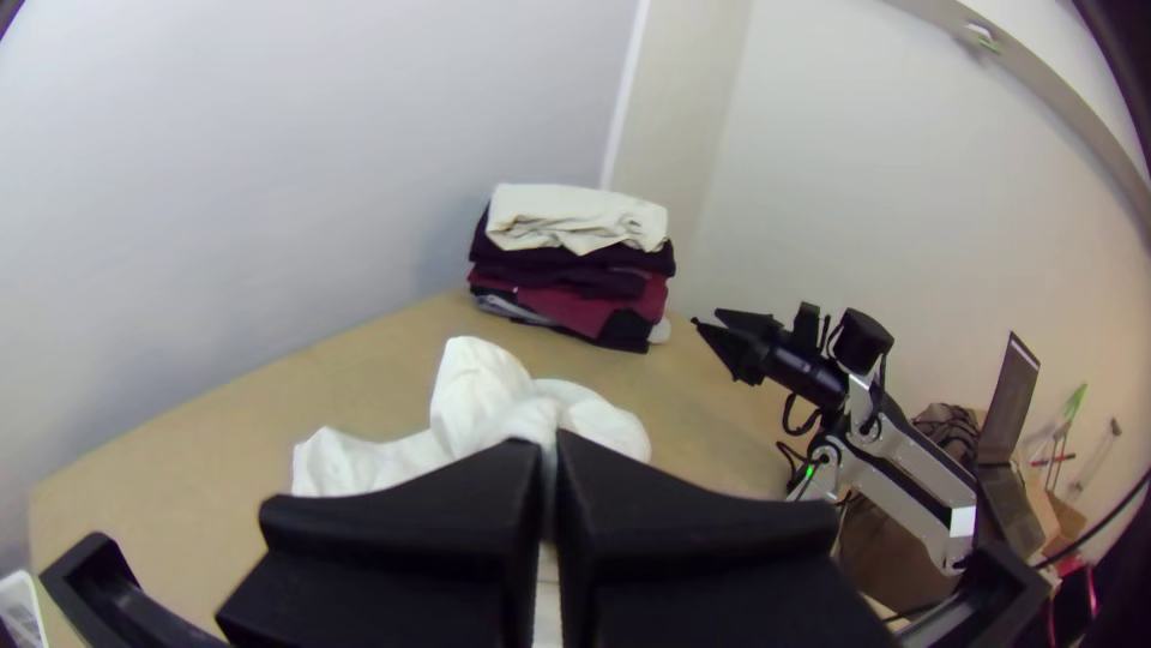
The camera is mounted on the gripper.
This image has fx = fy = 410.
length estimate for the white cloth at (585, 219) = 0.292 metres.
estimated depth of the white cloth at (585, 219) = 0.612 metres.
